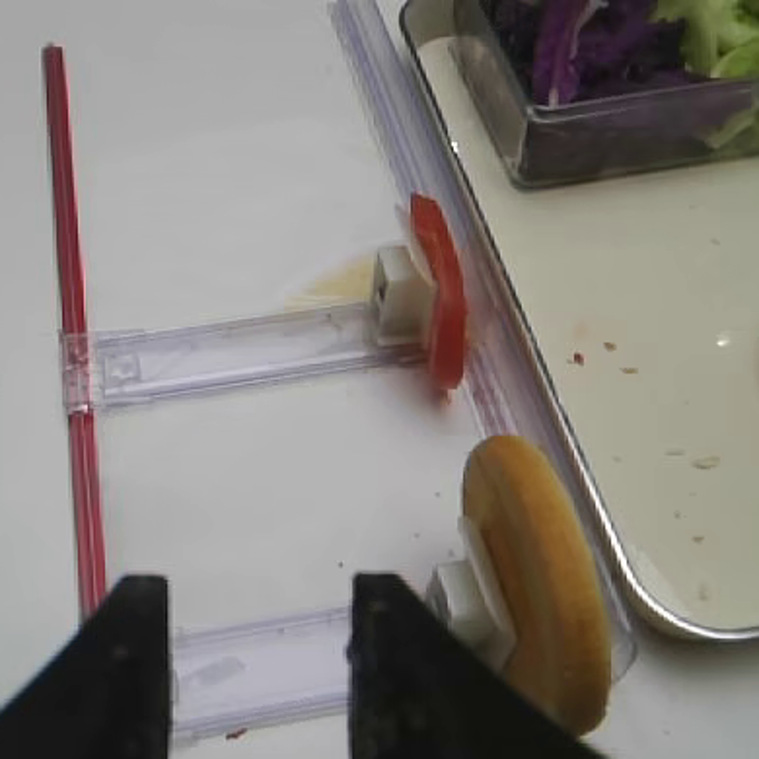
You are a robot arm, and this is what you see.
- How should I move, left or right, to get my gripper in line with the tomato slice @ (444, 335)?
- Right.
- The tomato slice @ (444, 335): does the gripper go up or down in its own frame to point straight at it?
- Down.
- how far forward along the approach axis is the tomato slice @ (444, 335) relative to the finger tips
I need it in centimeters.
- About 24.3 cm.
